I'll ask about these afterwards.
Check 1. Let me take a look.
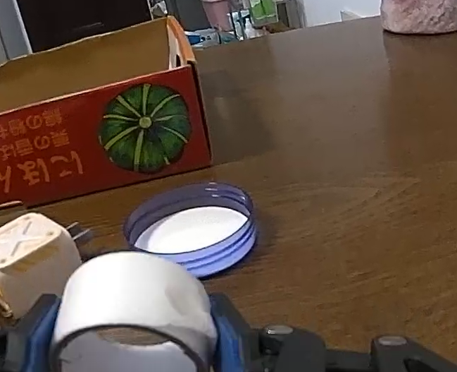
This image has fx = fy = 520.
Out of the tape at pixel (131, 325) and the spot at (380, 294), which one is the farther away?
spot at (380, 294)
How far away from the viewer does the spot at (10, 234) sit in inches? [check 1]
9.8
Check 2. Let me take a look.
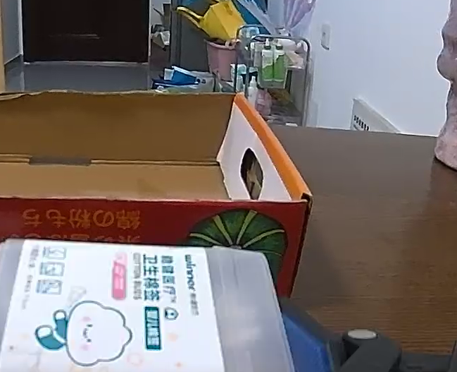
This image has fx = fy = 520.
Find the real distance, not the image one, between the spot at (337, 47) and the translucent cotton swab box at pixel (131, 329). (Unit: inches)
69.7
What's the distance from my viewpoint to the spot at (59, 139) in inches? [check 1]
12.8
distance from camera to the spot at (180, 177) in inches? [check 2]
18.5
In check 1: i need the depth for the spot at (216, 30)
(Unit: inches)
111.6
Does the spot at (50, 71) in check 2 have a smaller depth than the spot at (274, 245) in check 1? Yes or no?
No.
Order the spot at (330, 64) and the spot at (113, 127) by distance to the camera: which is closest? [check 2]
spot at (113, 127)
